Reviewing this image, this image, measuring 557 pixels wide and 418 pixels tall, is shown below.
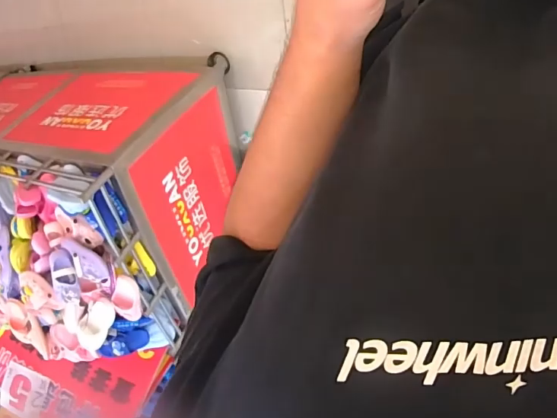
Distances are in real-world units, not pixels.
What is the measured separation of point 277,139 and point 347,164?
8.8cm

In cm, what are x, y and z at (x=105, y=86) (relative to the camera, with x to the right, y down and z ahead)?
(-68.7, -45.4, 168.0)

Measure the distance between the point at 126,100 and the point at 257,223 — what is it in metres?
1.325

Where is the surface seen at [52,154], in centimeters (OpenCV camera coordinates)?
(-74.6, -17.0, 138.6)

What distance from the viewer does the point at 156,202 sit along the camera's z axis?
145.4 cm

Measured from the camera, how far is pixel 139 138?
4.451ft

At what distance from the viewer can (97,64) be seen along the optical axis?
6.165 feet

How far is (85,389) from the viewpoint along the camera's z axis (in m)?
1.702

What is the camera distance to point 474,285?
0.555 ft

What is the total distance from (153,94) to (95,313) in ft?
2.383

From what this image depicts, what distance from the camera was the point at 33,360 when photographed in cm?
176.3

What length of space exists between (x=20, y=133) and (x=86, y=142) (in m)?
0.460

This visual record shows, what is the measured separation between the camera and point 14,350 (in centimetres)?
179.1

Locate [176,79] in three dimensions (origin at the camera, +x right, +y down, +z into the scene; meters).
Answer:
(-0.378, -0.451, 1.606)

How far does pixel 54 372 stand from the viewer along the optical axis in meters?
1.722

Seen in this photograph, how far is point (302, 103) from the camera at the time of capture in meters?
0.311
